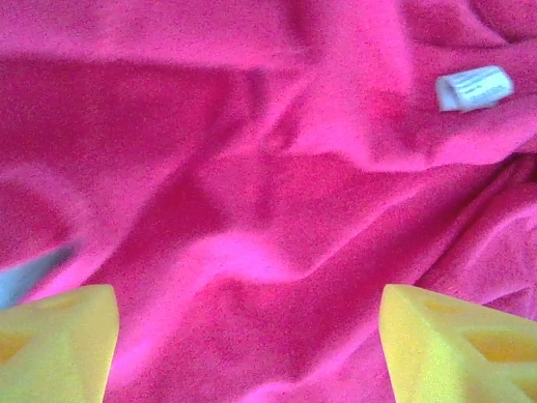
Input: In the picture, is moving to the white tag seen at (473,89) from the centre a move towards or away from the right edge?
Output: Towards.
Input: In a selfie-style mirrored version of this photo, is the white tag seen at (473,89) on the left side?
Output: Yes.
